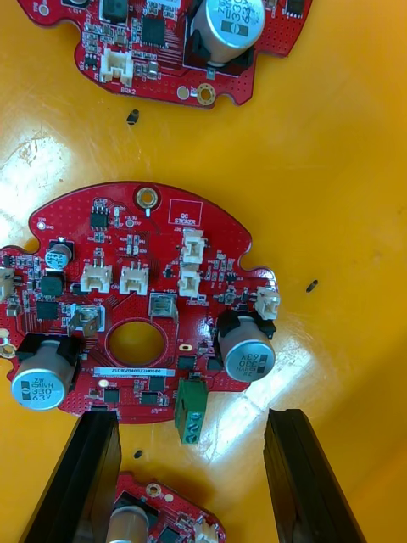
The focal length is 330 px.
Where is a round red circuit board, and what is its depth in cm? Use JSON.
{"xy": [280, 32], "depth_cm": 10.0}
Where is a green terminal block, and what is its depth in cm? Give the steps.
Location: (191, 400)
Opposite edges: (185, 443), (194, 381)
Apparent size = sqrt((194 - 185)**2 + (443 - 381)**2) = 63 px
Real size ~ 2.1 cm
Distance = focal length * real size / apparent size = 330 * 2.1 / 63 = 11.0 cm
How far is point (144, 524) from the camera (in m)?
0.124
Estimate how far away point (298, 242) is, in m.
0.120
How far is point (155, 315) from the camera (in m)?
0.109
